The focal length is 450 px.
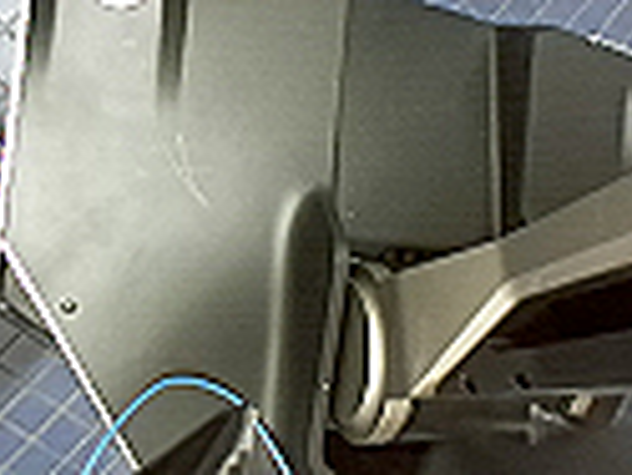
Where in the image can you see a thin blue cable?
(179, 381)

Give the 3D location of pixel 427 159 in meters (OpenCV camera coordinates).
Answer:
(0.101, -0.071, 0.415)

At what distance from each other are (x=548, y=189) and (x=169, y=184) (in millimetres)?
333

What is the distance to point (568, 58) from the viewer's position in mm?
432

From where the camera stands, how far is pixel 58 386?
57.7cm

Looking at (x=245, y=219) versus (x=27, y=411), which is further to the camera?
(x=27, y=411)

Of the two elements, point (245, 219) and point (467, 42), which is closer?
point (245, 219)

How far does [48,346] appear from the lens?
1.869 feet

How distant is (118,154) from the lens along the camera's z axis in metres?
0.31

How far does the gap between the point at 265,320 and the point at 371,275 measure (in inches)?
3.47

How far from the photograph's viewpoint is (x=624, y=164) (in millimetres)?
454

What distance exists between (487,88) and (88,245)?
38.3 centimetres

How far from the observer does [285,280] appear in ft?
1.09

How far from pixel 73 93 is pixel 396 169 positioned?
25.5 centimetres

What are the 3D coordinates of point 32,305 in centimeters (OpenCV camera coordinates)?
(-18.6, 4.5, 29.4)

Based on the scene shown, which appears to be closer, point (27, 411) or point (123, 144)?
point (123, 144)

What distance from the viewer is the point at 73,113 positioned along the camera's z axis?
0.973 ft

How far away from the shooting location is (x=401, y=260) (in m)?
0.40
